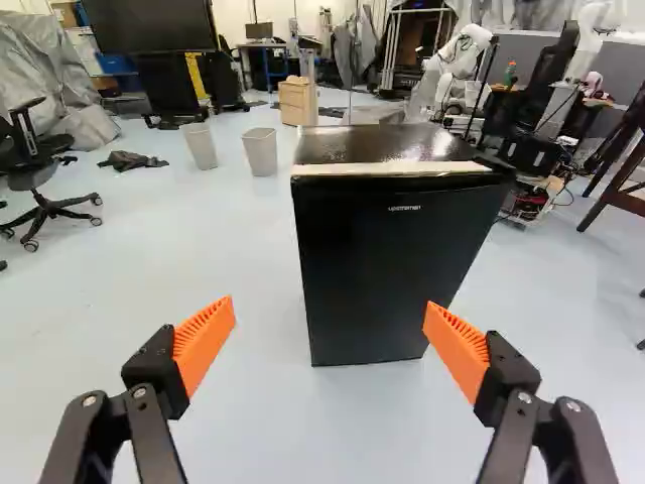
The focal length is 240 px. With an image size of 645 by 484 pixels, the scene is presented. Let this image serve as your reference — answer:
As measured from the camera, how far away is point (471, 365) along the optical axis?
12.4 cm

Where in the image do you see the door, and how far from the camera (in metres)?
[372, 303], 0.723 metres

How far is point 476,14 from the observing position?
266.4 centimetres

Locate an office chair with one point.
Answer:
(38, 170)

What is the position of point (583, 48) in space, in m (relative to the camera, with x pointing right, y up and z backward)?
(1.472, 1.189, -1.329)

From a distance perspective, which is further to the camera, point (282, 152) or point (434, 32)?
point (434, 32)

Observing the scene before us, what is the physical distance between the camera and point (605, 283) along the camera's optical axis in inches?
52.20

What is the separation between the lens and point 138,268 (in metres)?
1.362

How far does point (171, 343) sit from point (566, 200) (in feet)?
9.536

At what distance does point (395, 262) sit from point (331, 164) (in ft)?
0.945

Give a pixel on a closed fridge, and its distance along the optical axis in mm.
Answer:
[389,251], 591 mm

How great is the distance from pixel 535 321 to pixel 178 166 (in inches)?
123.87

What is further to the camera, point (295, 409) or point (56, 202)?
point (56, 202)

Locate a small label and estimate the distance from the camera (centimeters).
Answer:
[404, 209], 51.4 centimeters

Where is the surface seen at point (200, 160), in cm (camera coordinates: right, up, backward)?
(-129.0, 88.2, -234.2)

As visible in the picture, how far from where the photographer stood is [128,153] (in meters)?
2.486

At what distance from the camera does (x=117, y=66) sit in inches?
151.93

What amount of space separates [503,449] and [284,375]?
37.92 inches

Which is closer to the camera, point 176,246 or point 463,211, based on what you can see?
point 463,211

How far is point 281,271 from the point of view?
1.349 metres

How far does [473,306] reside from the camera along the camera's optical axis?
1.201 m
